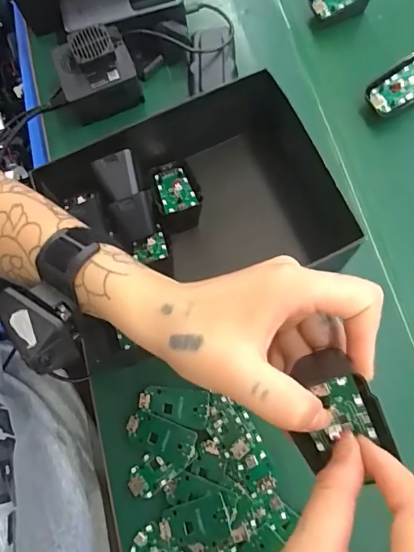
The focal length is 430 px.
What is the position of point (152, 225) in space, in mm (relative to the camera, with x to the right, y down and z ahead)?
(-50, -46, 395)

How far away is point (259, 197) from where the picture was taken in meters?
0.469

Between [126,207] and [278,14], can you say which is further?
[278,14]

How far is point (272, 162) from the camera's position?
451mm

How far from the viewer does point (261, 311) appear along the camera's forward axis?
0.207 metres

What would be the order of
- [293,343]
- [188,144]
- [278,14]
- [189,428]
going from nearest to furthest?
[293,343] → [189,428] → [188,144] → [278,14]

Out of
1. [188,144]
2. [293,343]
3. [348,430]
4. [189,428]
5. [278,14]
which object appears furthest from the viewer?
[278,14]

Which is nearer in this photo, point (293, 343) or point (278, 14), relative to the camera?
point (293, 343)

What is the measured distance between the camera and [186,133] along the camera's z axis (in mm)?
418

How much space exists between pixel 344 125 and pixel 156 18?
239 millimetres

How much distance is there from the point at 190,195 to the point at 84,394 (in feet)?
0.776

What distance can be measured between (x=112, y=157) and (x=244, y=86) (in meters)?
0.134

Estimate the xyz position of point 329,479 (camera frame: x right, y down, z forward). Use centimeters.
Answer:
(5.6, 9.3, 19.5)

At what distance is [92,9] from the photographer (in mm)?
459

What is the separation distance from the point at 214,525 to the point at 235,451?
0.195ft

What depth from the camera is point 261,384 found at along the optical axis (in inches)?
7.53

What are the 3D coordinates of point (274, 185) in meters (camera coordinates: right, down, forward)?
(0.072, -0.098, 0.460)

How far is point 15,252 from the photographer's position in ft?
0.939

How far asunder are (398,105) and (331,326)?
32.3 centimetres

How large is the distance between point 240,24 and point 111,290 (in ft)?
1.301

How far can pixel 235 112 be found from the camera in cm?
41.2

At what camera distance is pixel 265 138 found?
43.9 cm

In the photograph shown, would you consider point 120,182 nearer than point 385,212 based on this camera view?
Yes
